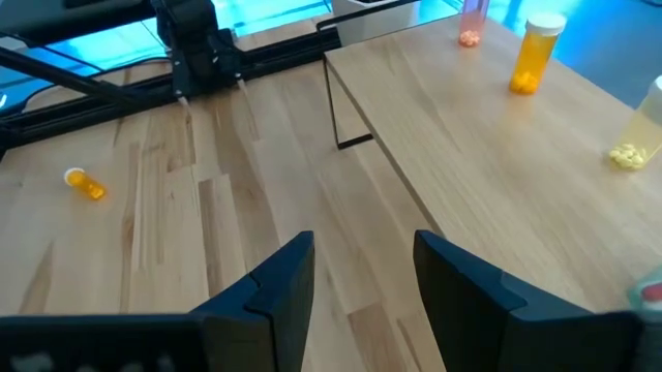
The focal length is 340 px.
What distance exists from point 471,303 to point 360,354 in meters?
0.27

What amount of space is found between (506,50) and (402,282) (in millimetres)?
263

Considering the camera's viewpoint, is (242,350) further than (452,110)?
No

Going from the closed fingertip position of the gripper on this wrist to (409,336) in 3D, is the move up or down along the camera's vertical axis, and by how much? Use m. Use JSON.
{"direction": "down", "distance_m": 0.124}

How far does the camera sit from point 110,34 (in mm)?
822

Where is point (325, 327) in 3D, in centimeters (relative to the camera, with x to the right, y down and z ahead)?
(-1.2, 13.9, 32.9)

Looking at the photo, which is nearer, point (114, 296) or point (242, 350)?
point (242, 350)

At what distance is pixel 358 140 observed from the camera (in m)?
0.49

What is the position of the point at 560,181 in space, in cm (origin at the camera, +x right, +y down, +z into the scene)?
(15.6, -0.3, 23.3)

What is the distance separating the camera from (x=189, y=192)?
0.46 m

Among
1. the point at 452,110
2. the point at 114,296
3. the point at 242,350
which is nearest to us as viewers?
the point at 242,350

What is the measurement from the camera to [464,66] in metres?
0.33

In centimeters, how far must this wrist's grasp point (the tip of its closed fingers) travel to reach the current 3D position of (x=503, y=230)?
14.2

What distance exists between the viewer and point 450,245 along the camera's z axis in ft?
0.30

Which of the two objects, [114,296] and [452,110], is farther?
[114,296]

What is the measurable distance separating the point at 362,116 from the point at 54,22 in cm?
87.5

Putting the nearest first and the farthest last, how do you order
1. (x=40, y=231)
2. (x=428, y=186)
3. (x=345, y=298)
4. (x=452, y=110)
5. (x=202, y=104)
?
(x=428, y=186)
(x=452, y=110)
(x=345, y=298)
(x=40, y=231)
(x=202, y=104)

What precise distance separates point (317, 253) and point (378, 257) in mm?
69

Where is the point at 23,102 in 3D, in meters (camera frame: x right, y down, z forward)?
(-0.611, -0.163, 0.646)

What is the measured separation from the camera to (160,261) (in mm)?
396

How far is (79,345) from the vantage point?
0.117 feet

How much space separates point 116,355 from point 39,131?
2.398 ft

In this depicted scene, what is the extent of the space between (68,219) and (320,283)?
36.5 cm

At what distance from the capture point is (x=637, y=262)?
0.19 m

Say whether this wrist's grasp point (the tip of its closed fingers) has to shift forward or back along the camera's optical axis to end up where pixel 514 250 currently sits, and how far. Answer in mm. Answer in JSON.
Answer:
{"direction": "forward", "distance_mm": 95}

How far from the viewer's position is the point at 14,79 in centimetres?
70.5

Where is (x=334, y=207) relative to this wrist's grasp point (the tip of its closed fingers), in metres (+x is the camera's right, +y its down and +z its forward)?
(-0.014, 0.008, 0.312)
